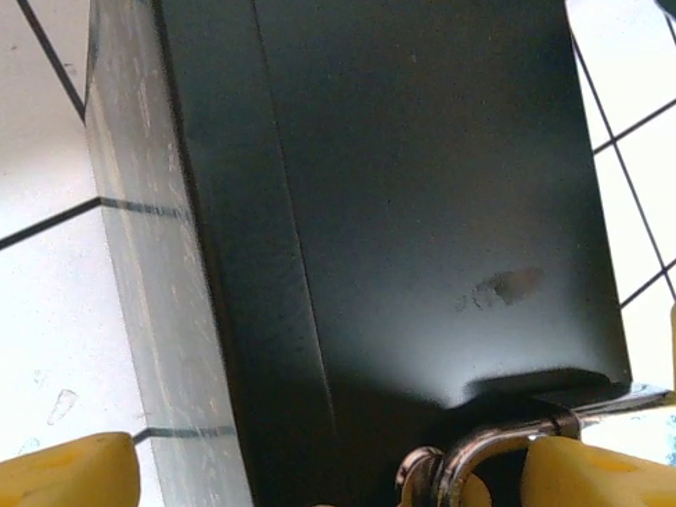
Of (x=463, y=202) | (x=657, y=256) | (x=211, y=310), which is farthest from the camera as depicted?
(x=657, y=256)

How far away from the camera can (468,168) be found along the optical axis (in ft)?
0.34

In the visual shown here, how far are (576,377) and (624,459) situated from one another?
0.03 m

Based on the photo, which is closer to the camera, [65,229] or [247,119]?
[247,119]

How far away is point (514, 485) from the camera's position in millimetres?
95

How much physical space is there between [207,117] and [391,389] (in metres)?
0.05

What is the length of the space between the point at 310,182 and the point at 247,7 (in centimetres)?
2.9

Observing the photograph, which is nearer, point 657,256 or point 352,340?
point 352,340

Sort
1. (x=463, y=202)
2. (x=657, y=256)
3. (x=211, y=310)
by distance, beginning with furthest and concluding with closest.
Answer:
(x=657, y=256)
(x=463, y=202)
(x=211, y=310)

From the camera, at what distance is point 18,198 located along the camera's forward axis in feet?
0.73

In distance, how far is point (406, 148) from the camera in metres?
0.10

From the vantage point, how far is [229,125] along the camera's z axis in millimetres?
83

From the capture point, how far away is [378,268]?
3.61 inches

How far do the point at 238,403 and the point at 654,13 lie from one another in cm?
44.7

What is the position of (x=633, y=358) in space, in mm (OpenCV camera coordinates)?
(201, 71, 372)

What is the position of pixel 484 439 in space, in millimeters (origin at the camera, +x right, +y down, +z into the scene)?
(24, 31, 90)

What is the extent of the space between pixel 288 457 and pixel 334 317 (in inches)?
0.87

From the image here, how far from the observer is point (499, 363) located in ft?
0.34

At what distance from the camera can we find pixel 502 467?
9.4 cm

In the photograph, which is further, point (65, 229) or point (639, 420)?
point (65, 229)

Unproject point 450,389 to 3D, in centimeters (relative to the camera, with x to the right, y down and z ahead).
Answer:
(2.0, 2.4, 9.6)

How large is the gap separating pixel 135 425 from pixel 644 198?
35.7 centimetres

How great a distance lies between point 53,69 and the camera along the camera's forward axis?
232 millimetres
